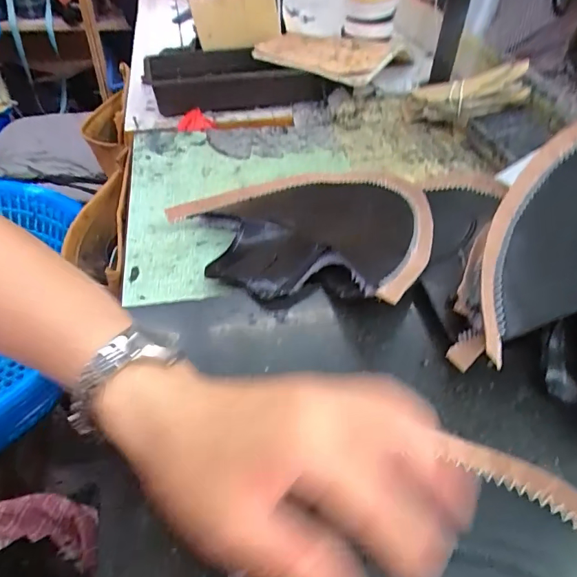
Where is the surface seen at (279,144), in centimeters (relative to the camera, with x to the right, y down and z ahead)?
(-1.3, -19.4, 59.0)

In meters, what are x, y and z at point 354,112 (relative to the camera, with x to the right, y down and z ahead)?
(0.100, -0.267, 0.662)

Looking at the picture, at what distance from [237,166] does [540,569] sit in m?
0.47

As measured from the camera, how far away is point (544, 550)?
21.9 cm

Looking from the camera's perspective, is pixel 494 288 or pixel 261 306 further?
pixel 261 306

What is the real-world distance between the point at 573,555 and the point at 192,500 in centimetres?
19.4

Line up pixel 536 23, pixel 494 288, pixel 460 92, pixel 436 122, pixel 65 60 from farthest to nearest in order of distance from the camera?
1. pixel 65 60
2. pixel 536 23
3. pixel 436 122
4. pixel 460 92
5. pixel 494 288

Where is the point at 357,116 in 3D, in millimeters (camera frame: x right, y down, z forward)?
(103, -259, 657)

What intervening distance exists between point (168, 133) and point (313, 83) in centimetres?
23.3

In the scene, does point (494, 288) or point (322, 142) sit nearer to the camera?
point (494, 288)

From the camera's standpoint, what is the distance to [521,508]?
9.10 inches

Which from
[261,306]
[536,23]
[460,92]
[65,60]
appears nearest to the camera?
[261,306]

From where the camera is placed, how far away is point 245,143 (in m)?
0.59

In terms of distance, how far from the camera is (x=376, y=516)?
165 millimetres

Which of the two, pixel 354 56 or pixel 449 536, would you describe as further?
pixel 354 56

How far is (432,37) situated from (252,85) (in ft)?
1.31

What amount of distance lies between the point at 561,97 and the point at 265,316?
0.50m

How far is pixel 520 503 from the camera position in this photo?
0.760 feet

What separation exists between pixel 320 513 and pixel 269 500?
0.064ft

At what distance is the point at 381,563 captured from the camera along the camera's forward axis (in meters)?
0.16

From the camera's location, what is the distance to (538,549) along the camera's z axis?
21.9 centimetres

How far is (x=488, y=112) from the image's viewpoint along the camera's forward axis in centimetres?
58.6

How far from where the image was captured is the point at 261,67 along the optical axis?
2.201ft
